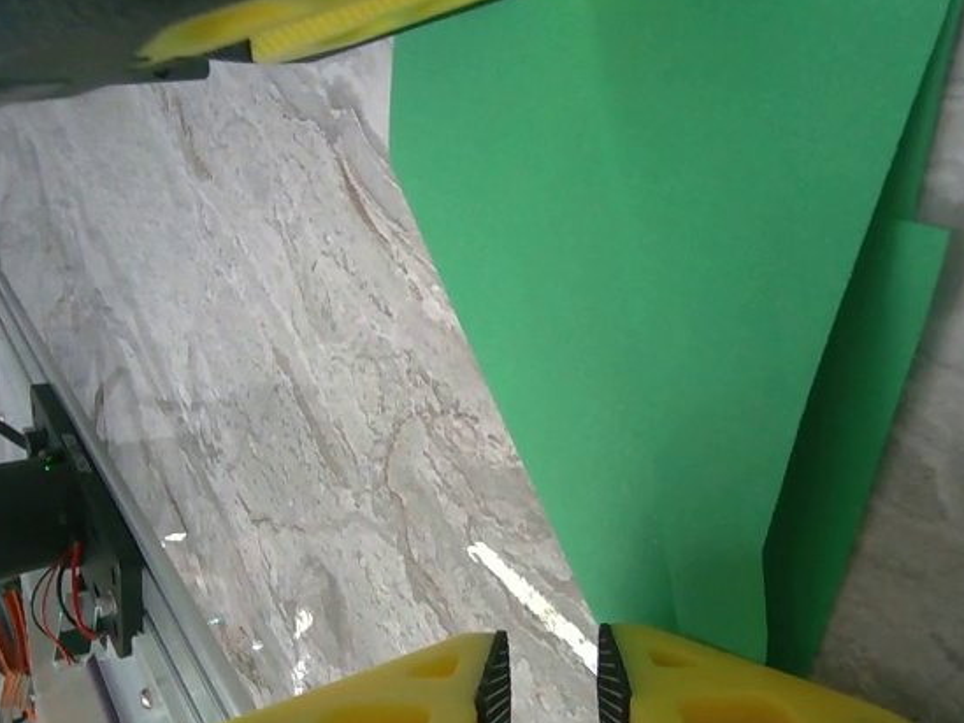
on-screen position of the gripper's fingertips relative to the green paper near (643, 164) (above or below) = below
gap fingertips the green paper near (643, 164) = 6.7 cm
